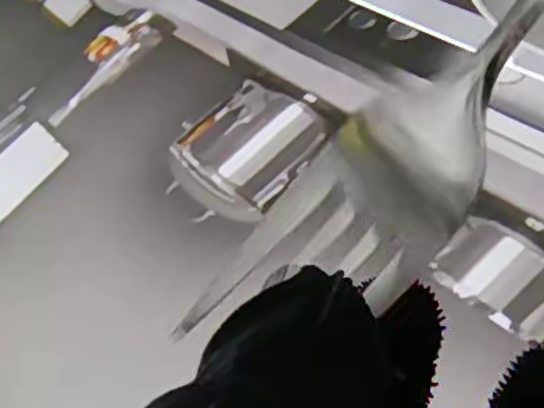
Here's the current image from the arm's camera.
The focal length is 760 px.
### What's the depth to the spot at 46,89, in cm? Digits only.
78.3

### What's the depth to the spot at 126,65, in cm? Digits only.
70.8

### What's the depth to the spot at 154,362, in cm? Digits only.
44.8

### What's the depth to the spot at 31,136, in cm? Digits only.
72.2

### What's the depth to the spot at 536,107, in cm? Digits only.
43.0

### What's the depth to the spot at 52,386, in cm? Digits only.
48.2

